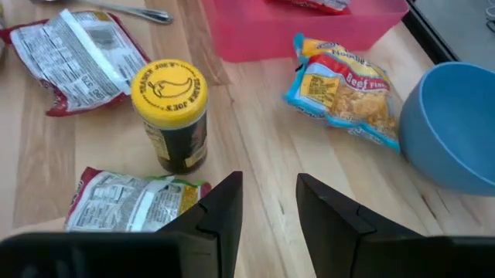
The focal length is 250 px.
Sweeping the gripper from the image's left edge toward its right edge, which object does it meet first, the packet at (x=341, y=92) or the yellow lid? The yellow lid
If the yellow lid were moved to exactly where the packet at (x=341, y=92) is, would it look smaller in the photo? Yes
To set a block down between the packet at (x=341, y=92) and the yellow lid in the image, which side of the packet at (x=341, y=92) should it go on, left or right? Left
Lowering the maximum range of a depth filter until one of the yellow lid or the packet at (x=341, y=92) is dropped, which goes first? The packet
